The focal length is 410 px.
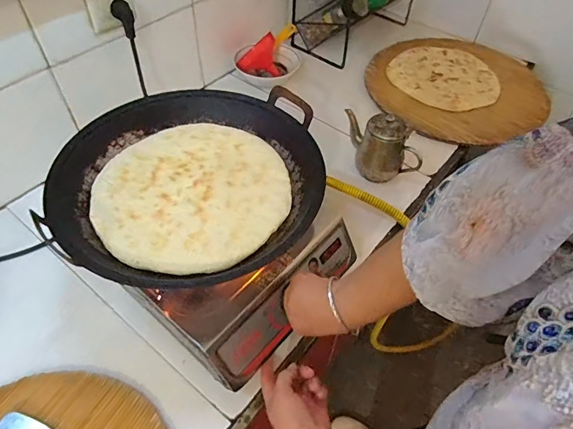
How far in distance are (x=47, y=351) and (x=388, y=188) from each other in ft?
2.217

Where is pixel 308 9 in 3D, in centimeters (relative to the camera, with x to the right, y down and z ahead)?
(6.0, -54.8, 110.4)

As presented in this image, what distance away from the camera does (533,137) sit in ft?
1.006

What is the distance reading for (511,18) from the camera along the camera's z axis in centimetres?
113.6

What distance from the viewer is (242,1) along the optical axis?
1.014m

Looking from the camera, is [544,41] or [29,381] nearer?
[29,381]

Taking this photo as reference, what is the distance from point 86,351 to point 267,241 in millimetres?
336

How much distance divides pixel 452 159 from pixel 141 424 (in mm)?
771

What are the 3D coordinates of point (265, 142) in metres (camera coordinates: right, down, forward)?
(-0.035, -0.120, 0.684)

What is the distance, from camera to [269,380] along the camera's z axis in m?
0.575

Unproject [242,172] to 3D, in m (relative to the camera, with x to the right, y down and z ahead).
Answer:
(-0.068, -0.064, 0.630)

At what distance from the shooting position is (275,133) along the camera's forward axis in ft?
2.227

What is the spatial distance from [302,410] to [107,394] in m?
0.279

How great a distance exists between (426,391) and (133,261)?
1165 millimetres

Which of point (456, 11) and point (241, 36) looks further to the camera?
point (456, 11)

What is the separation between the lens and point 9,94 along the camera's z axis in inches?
27.22

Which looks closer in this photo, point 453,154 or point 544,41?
point 453,154

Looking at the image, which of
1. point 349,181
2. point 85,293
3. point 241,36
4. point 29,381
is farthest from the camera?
point 241,36

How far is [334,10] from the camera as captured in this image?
41.31 inches

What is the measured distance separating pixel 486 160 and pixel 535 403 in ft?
0.560

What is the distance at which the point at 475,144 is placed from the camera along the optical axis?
3.008 feet

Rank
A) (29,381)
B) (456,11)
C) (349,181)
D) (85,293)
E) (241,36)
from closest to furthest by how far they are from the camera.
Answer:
(29,381) → (85,293) → (349,181) → (241,36) → (456,11)

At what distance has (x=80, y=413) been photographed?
0.550m
